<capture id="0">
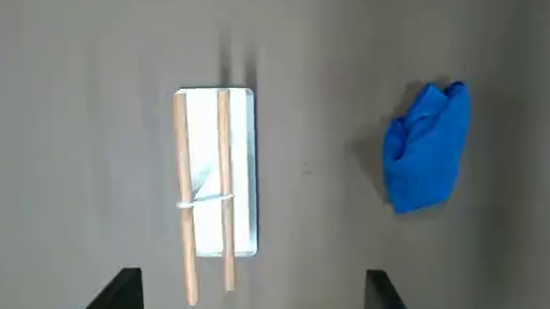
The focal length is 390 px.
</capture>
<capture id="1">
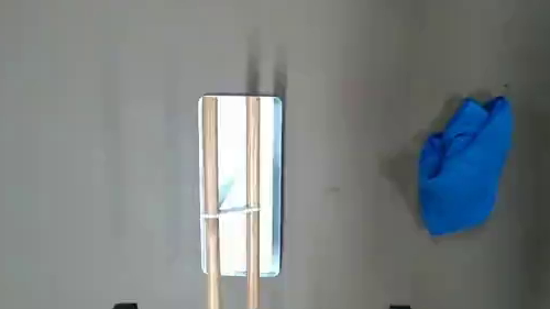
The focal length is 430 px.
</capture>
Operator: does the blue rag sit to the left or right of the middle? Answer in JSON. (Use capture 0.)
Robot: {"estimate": "right"}
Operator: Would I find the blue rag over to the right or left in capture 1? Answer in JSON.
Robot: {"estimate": "right"}
